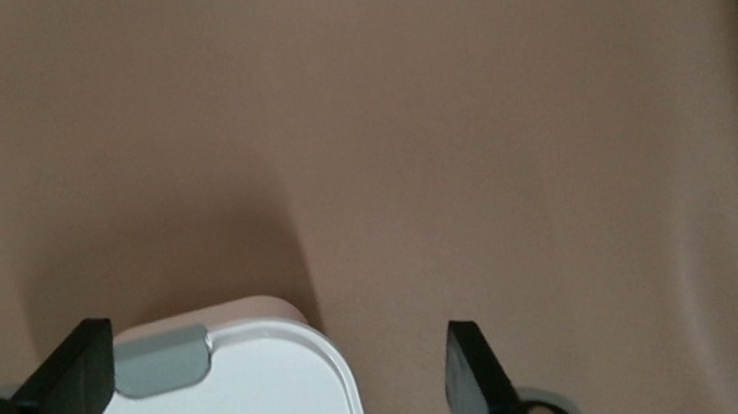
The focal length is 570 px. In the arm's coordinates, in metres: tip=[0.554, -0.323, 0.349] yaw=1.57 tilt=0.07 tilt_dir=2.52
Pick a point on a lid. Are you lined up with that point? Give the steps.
Lid: at (267, 407)
Going straight down, the gripper lands at: (289, 191)
Error right in the image ≈ -0.017 m
Error up in the image ≈ -0.122 m
Image right, in the arm's axes = (cos(yaw), sin(yaw)) = (cos(1.57), sin(1.57)) = (0.001, 1.000)
Image up, in the arm's axes = (-sin(yaw), cos(yaw)) = (-1.000, 0.001)
Move = error right · image right + error up · image up = -0.017 · (0.001, 1.000) + (-0.122) · (-1.000, 0.001) = (0.122, -0.017) m
New position = tip + move = (0.554, -0.323) + (0.122, -0.017) = (0.676, -0.340) m
Length of the move = √(0.122² + (-0.017)²) = 0.123 m
Lined up (within 0.02 m)? 0.123 ≥ 0.02, so no
